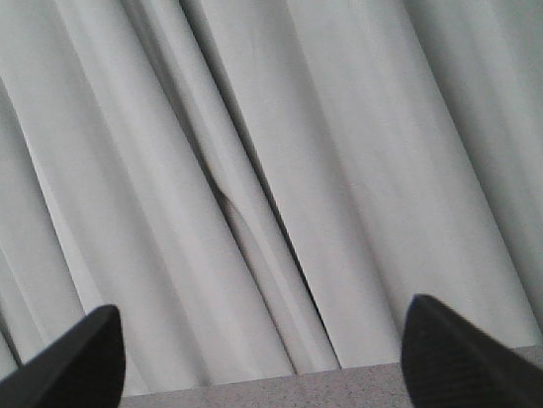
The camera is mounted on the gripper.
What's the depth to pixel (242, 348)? Approx. 768mm
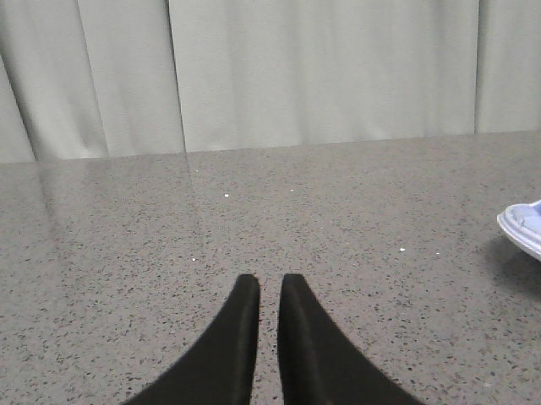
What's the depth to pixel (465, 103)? Approx. 618mm
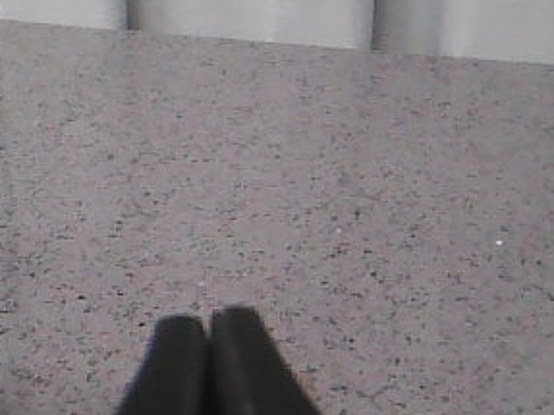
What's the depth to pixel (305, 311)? Approx. 404mm
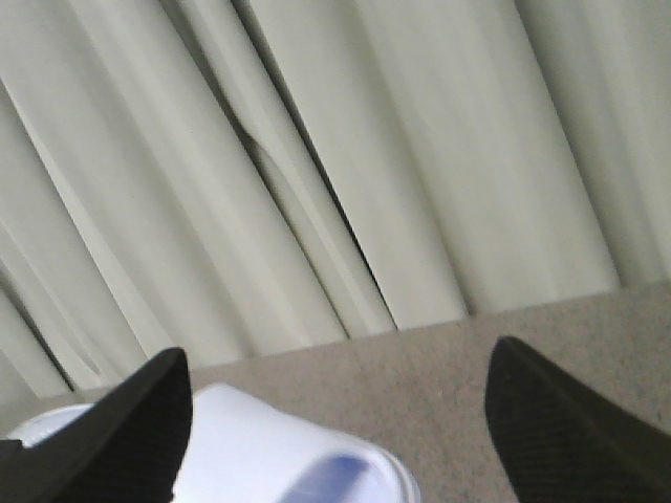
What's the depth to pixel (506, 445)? Approx. 106mm
